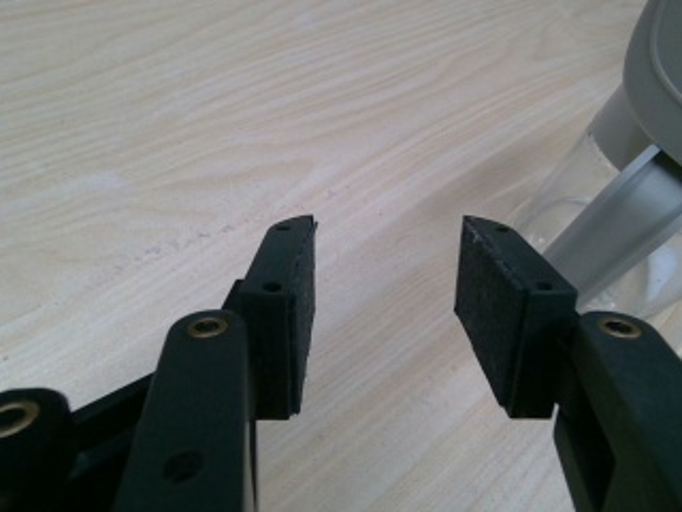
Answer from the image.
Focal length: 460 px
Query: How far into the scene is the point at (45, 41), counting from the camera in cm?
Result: Around 24.5 centimeters.
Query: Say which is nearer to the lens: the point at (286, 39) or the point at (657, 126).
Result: The point at (657, 126).
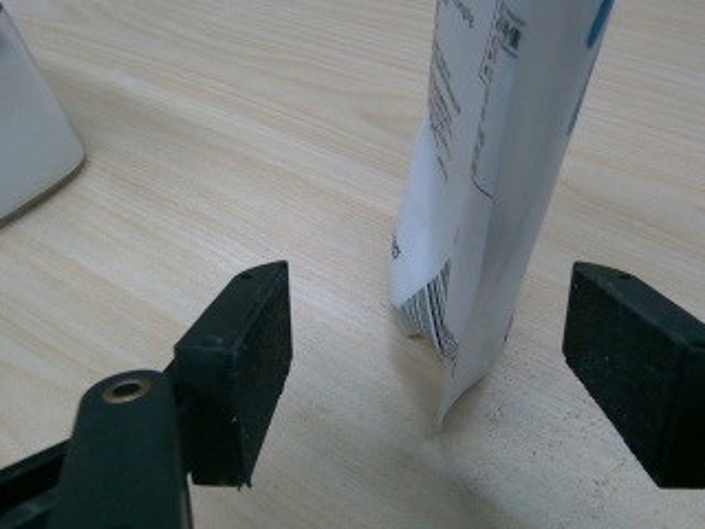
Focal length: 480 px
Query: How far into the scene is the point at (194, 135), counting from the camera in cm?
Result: Around 23.2 centimeters.
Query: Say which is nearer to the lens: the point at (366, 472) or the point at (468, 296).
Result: The point at (468, 296).
